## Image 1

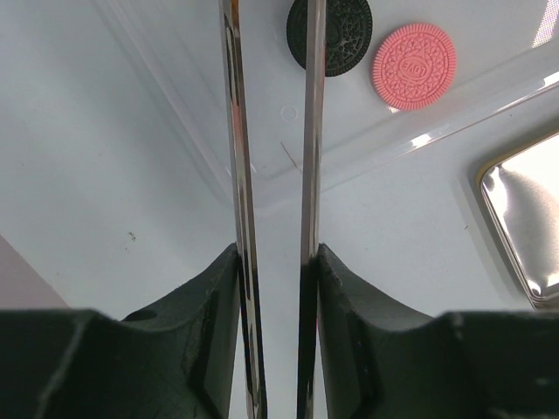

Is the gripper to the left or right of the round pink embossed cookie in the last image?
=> left
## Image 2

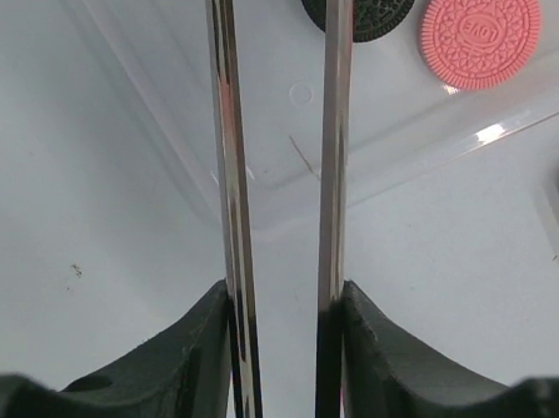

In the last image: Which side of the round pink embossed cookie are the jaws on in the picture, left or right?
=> left
